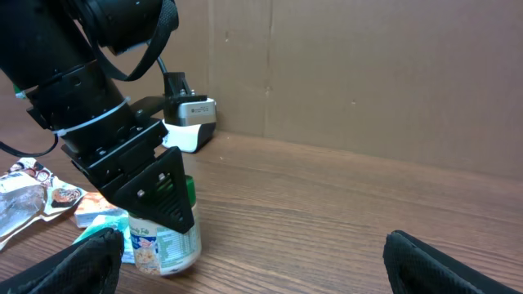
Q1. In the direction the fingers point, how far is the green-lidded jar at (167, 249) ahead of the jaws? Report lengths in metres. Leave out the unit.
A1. 0.110

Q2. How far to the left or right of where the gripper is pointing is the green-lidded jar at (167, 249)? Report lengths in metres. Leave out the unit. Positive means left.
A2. 0.085

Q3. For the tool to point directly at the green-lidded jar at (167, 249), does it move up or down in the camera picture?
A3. down

